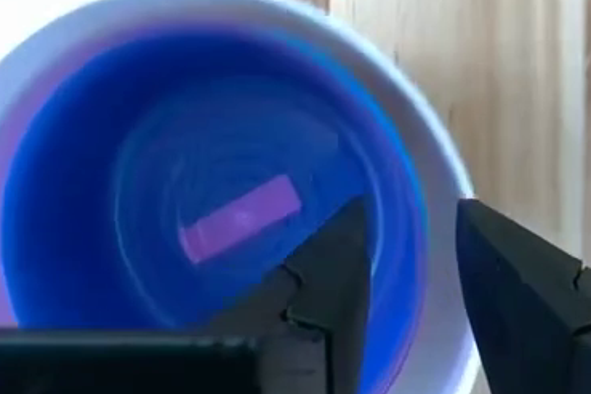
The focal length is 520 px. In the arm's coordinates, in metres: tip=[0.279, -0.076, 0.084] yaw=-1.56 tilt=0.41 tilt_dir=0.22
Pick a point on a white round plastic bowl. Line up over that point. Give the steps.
White round plastic bowl: at (183, 0)
Going straight down, the gripper lands at: (416, 217)
Gap right in the image ≈ -0.061 m
Gap up in the image ≈ 0.057 m
Image right, in the arm's axes = (cos(yaw), sin(yaw)) = (cos(-1.56), sin(-1.56)) = (0.011, -1.000)
Image up, in the arm's axes = (-sin(yaw), cos(yaw)) = (1.000, 0.011)
Move = gap right × image right + gap up × image up = -0.061 × (0.011, -1.000) + 0.057 × (1.000, 0.011) = (0.056, 0.062) m
Goal = tip + move = (0.279, -0.076) + (0.056, 0.062) = (0.335, -0.014) m
Length of the move = √(0.056² + 0.062²) = 0.084 m
Lined up to begin with (within 0.02 m)? 0.084 ≥ 0.02, so no
